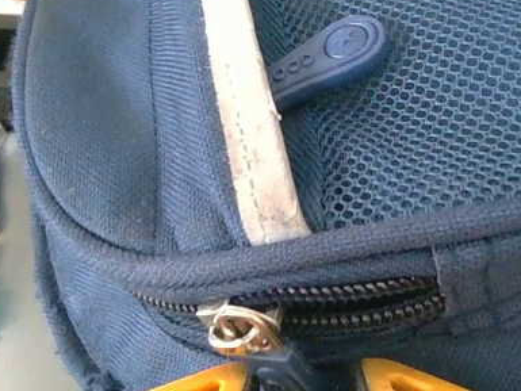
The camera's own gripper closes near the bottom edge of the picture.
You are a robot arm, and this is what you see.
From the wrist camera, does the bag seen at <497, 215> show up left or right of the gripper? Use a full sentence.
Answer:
Measured against the claw, the bag seen at <497, 215> lies right.
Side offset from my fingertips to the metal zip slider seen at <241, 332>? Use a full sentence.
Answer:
The sideways correction needed to align the end effector with the metal zip slider seen at <241, 332> is 1.1 cm to the left.
